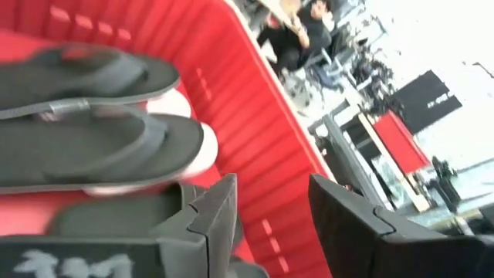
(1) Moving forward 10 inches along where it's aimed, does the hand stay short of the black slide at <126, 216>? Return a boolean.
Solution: False
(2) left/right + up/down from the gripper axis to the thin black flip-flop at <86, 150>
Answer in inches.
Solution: Left 8.0 inches and down 2.3 inches
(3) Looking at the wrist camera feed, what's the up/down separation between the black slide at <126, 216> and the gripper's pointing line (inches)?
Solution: Down 5.6 inches
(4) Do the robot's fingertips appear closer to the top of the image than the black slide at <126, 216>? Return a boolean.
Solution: True
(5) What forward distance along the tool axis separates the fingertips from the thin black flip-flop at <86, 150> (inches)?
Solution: ~6.8 inches
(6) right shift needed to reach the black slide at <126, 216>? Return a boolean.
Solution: False
